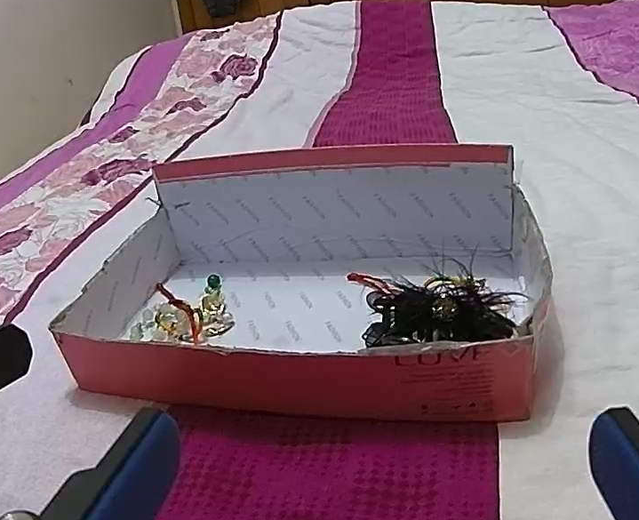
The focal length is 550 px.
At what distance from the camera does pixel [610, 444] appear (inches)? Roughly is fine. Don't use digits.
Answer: Four inches.
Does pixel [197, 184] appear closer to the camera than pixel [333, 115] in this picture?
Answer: Yep.
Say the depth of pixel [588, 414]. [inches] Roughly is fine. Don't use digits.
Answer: Nine inches.
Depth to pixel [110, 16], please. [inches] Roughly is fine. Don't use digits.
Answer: Ninety-seven inches.
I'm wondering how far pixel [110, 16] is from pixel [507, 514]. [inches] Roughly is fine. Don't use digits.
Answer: One hundred fourteen inches.
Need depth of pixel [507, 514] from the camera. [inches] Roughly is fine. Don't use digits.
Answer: Seven inches.
